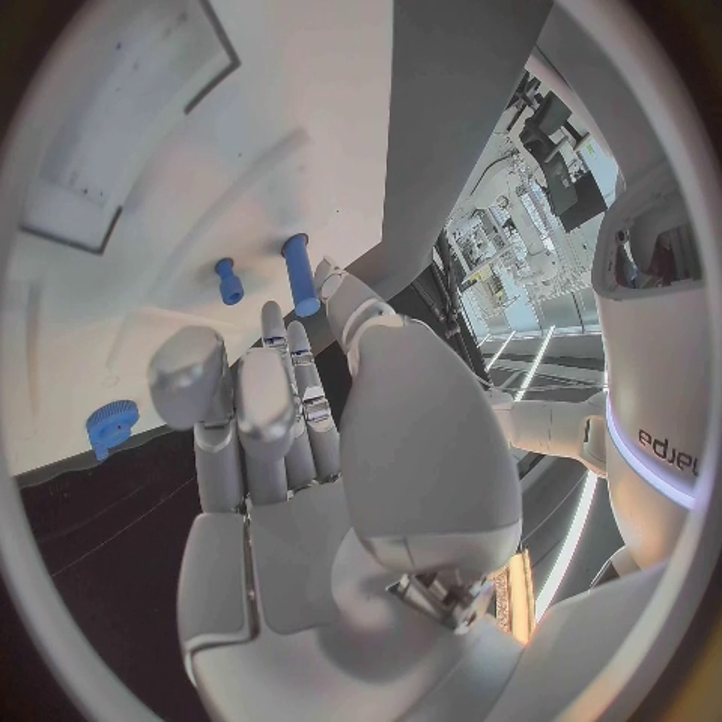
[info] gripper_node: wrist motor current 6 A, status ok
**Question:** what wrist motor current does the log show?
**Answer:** 6 A

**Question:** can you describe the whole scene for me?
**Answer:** a grey robotic hand fills the middle of a round fisheye view, next to a pale table with a blue gear-like part and two blue pegs on it. part of a white robot body with a glowing strip is on the right. behind it there's a cluttered, brightly lit area with dark equipment and bright lines of light.

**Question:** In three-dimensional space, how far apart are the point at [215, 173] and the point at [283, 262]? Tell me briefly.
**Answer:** approx 8.7 centimeters

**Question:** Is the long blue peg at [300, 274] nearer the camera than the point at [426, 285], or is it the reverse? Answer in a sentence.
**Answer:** The long blue peg at [300, 274] is nearer.

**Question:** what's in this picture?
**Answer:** a grey robot hand is held near a pale tabletop with a few blue plastic parts on it, seen through a round wide-angle lens.

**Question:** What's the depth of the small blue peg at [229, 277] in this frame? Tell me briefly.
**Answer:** Estimated at 10.0 centimeters.

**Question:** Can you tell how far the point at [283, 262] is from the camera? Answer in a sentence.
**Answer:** It's roughly 14.8 centimeters from the lens.

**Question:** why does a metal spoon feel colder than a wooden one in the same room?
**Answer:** metal conducts heat away from your hand faster than wood does.

